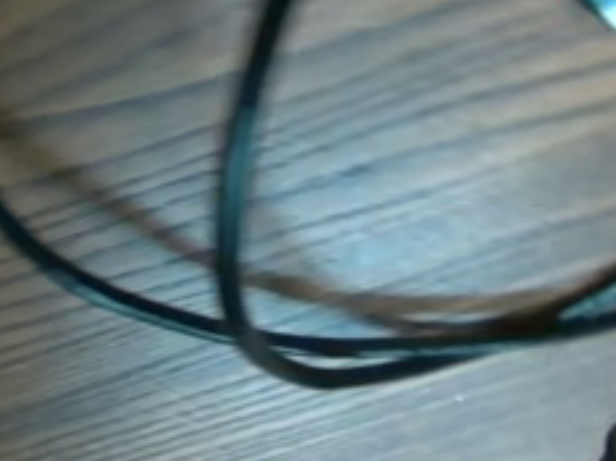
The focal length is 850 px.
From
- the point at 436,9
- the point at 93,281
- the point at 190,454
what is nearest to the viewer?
the point at 436,9

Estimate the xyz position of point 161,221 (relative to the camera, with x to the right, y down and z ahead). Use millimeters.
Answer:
(-33, -2, 190)

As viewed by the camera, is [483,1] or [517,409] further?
[517,409]

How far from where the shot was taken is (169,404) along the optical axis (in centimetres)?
21.9

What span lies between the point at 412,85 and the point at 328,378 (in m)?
0.081

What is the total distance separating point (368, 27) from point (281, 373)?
9.2 centimetres

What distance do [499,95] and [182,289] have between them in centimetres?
8.4

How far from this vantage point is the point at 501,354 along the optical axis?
22.8cm

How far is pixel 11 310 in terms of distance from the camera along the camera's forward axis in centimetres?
19.6

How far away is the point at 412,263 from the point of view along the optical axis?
0.207m

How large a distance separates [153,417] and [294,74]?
9.9 centimetres

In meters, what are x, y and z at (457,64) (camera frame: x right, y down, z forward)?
(0.031, -0.035, 0.181)

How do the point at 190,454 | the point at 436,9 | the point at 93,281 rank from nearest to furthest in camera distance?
the point at 436,9 → the point at 93,281 → the point at 190,454

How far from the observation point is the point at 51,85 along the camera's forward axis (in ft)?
0.552

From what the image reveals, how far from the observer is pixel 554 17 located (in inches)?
7.06

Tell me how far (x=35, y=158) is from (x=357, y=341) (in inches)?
3.62

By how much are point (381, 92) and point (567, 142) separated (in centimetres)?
4.6

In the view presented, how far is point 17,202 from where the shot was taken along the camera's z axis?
181mm

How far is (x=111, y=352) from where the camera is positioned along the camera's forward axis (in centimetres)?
20.7

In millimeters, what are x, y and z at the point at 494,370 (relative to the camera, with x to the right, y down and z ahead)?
(48, 36, 231)

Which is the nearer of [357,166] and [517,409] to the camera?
[357,166]

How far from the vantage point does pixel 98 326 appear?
20.3cm
